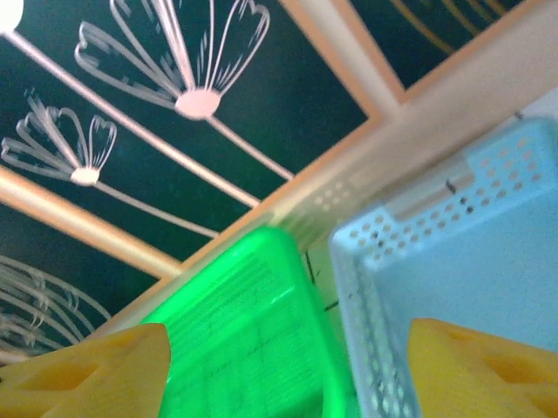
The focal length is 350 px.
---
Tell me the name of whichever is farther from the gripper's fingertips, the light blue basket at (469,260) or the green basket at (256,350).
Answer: The green basket
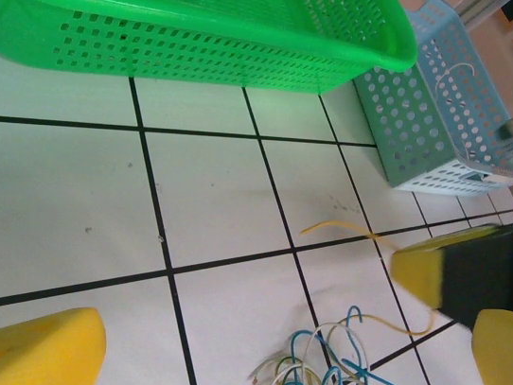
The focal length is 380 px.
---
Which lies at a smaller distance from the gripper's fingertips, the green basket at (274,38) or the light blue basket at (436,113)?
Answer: The green basket
